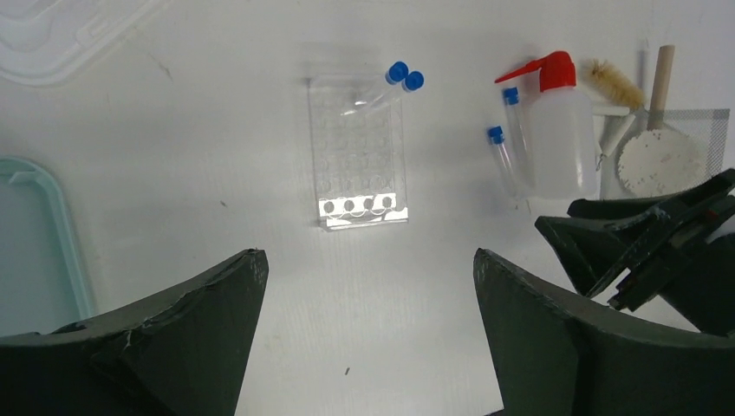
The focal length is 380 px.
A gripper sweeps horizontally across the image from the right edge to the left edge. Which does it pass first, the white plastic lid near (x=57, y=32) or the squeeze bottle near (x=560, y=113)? the squeeze bottle
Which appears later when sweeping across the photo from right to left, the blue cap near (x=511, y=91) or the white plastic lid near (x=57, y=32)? the white plastic lid
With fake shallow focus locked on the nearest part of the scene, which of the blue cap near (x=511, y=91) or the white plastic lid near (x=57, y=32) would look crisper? the white plastic lid
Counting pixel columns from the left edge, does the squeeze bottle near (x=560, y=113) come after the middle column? yes
